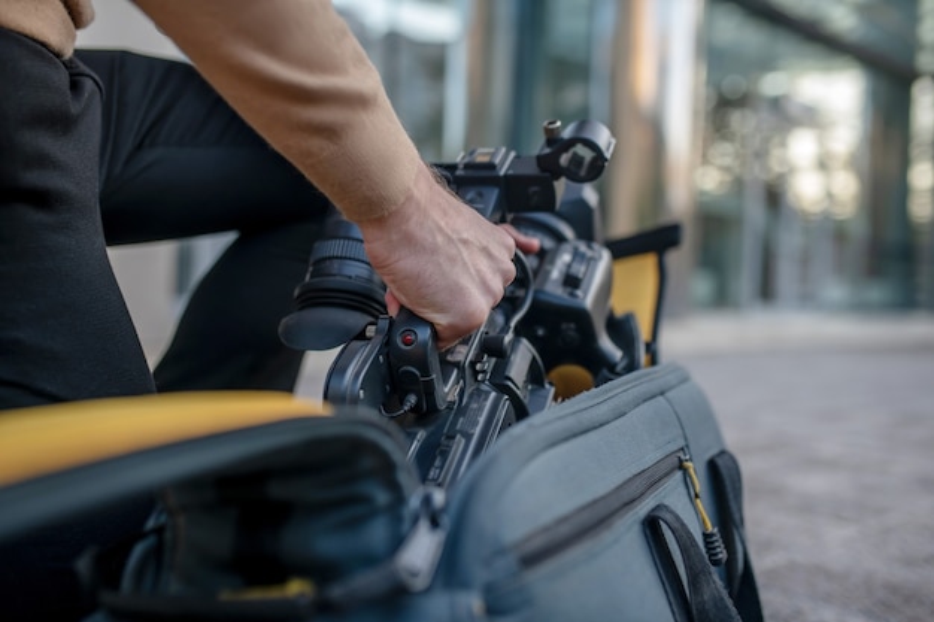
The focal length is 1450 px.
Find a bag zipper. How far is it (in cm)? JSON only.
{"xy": [596, 512], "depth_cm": 86.1}
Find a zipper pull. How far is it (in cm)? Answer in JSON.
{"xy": [704, 519], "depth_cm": 104.4}
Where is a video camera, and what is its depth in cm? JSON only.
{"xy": [512, 330], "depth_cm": 107.3}
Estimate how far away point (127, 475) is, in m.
0.670
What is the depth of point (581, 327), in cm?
118.3
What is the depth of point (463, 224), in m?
0.949
